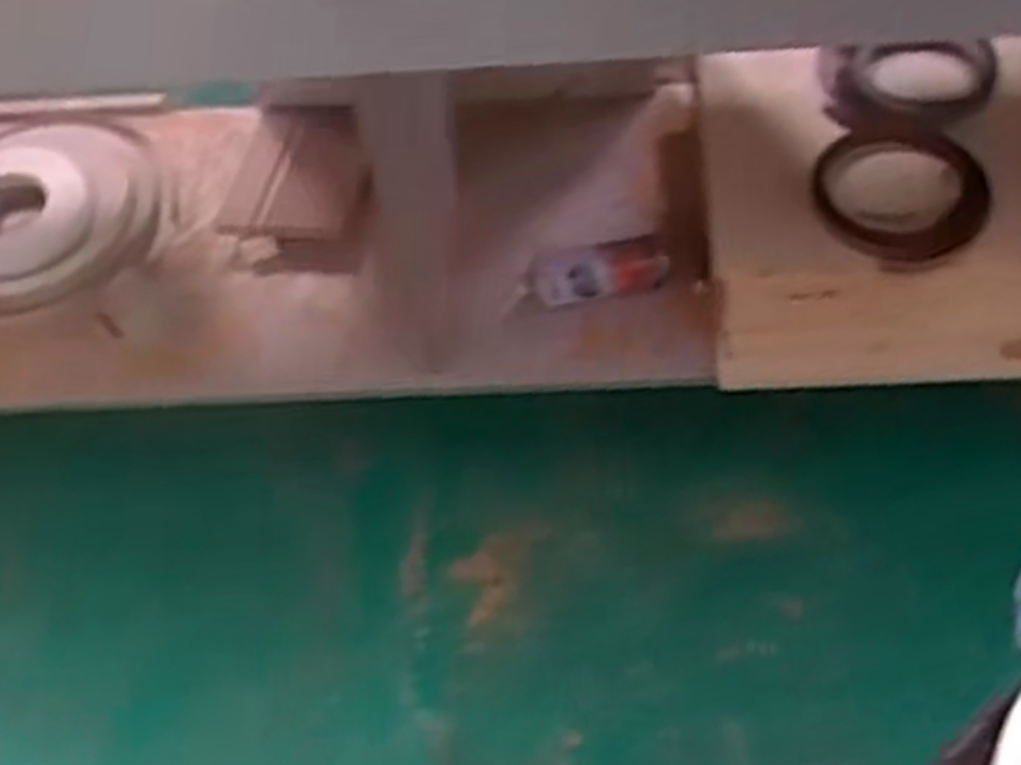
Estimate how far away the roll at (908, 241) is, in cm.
144.2
